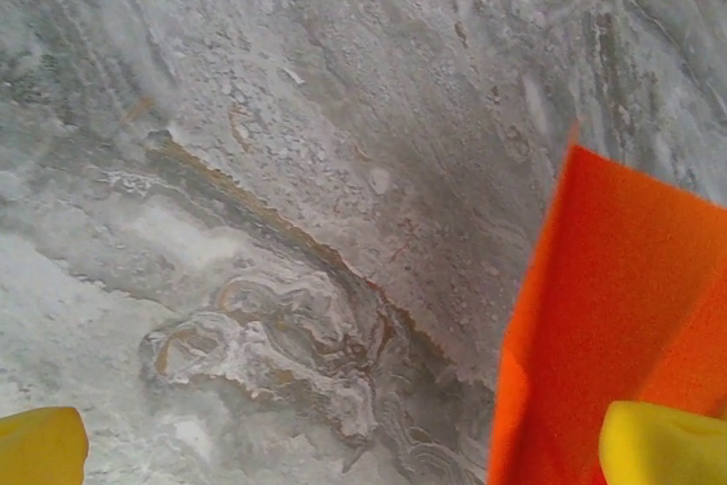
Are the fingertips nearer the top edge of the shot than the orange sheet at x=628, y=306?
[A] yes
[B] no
B
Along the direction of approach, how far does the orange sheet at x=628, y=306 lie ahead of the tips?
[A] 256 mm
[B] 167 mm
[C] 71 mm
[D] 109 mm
C
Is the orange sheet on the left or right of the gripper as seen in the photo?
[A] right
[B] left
A
